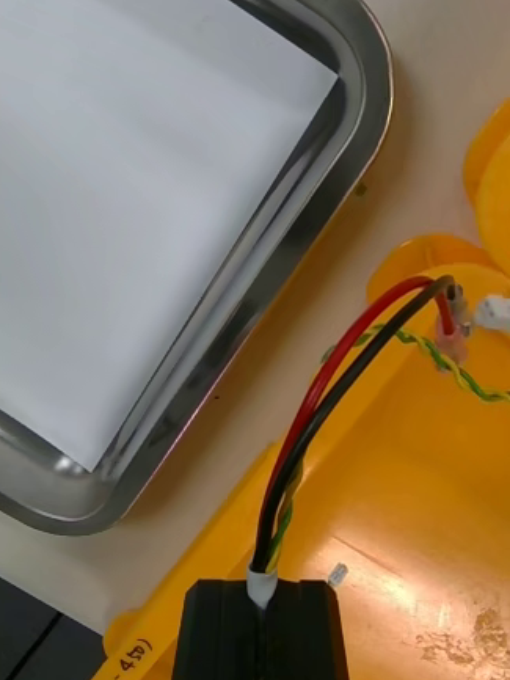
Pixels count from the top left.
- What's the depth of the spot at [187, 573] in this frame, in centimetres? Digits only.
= 23.8
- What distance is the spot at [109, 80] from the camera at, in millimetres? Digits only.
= 230
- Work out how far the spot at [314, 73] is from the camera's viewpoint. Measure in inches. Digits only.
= 8.5
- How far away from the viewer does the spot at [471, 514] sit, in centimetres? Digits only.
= 28.4
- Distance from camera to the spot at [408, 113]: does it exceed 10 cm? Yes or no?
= Yes
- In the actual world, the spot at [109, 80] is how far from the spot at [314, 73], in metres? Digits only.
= 0.078
